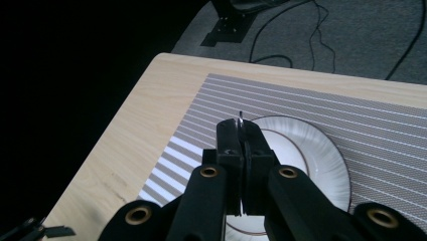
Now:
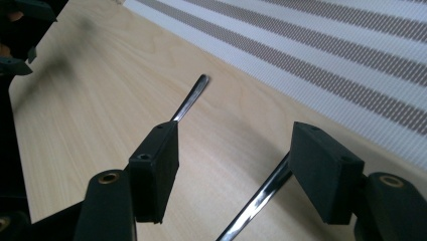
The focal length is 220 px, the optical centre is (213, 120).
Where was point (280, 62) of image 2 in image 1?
out of view
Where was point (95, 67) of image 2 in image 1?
out of view
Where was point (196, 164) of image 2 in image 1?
out of view
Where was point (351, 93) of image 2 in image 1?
out of view
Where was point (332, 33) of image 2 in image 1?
out of view
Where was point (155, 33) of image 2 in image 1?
out of view
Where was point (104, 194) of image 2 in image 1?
on the gripper
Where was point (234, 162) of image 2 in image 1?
out of view
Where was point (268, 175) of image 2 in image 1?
out of view
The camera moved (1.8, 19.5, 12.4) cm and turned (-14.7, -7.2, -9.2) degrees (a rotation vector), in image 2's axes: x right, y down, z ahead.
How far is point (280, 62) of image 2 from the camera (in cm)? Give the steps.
In image 1: out of view, so can't triangulate
Estimated depth ≈ 15.6 cm
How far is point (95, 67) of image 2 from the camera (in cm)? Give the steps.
In image 1: out of view, so can't triangulate
Estimated depth ≈ 29.0 cm
